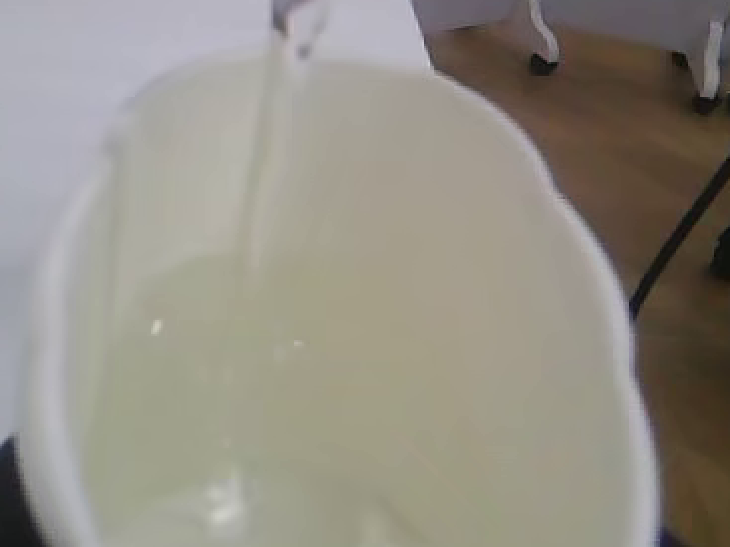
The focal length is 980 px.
Looking at this photo, is the spot at 16,168 farther from the camera than the spot at 585,40? Answer yes or no.
=> no
Looking at this photo, is the spot at 355,24 farther from the camera than the spot at 551,130? Answer yes or no.
=> no
Looking at this photo, is the spot at 569,176 farther from the camera than the spot at 86,92? Answer yes or no.
=> yes
